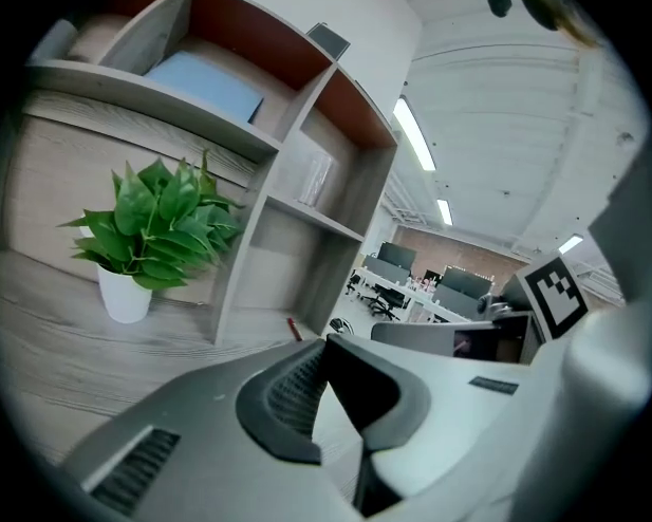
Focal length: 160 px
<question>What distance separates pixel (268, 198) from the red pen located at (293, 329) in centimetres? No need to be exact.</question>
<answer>31 centimetres.</answer>
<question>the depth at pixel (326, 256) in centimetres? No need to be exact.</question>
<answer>44 centimetres.</answer>
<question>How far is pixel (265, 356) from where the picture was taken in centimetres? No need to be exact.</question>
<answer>7 centimetres.</answer>
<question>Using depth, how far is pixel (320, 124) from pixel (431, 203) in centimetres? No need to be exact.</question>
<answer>411 centimetres.</answer>
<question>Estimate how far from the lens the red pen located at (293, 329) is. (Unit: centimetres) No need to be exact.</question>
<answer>38 centimetres.</answer>
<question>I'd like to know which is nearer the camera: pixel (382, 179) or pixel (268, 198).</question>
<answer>Pixel (268, 198).</answer>
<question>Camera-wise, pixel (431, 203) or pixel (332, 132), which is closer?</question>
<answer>Pixel (332, 132).</answer>
